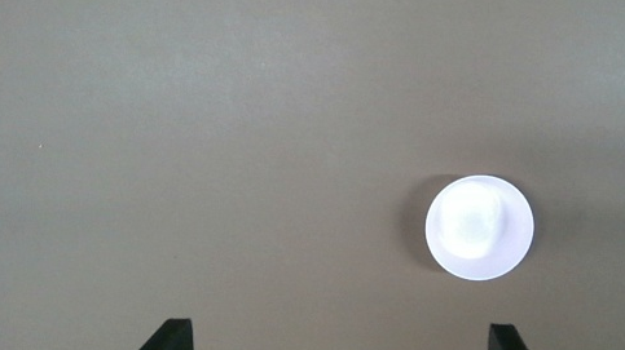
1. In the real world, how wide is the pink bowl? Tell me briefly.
The pink bowl: about 12.4 cm.
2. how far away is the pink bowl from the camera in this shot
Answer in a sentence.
It's 59.6 cm away.
